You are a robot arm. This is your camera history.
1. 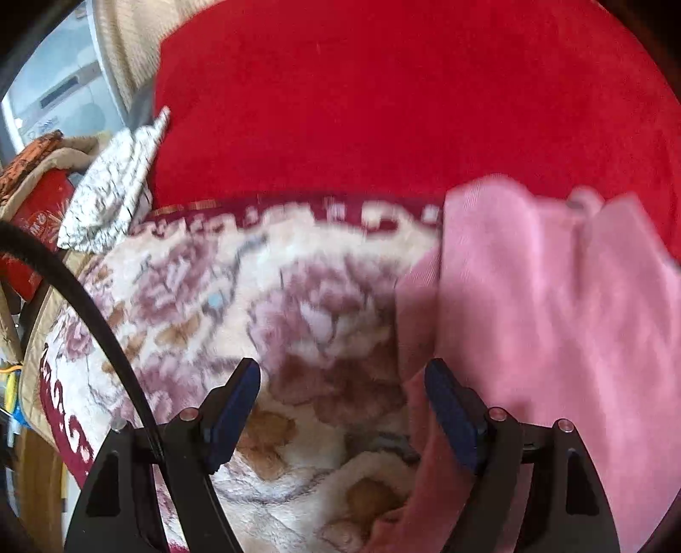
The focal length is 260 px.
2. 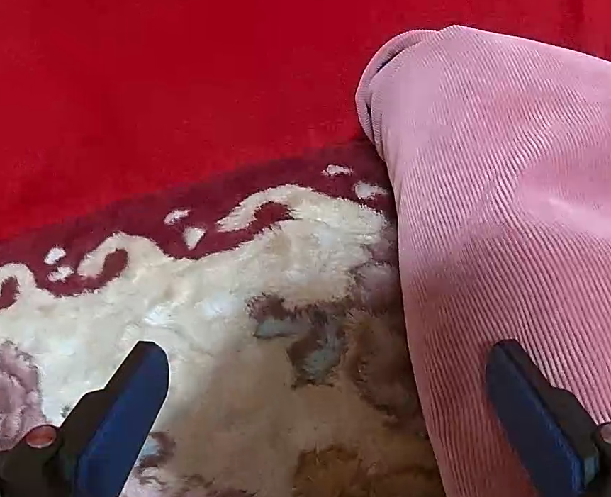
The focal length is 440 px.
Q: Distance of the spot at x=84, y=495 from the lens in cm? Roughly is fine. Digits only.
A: 7
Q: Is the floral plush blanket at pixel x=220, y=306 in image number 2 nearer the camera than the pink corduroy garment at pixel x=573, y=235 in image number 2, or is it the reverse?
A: pink corduroy garment
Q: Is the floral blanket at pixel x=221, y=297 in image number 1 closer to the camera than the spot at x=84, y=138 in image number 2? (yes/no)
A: Yes.
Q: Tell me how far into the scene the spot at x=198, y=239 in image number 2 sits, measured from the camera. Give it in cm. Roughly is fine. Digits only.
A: 25
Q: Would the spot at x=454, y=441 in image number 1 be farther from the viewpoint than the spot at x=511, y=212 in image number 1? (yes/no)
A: No.
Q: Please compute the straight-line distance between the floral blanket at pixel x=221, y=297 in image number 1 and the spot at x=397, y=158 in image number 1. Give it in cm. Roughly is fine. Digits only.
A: 26
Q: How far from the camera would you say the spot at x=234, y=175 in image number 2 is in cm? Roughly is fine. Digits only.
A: 29
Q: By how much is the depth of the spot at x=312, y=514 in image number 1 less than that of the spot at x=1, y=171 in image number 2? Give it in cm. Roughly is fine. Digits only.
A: 22
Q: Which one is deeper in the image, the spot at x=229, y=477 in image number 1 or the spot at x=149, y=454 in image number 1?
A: spot at x=229, y=477 in image number 1
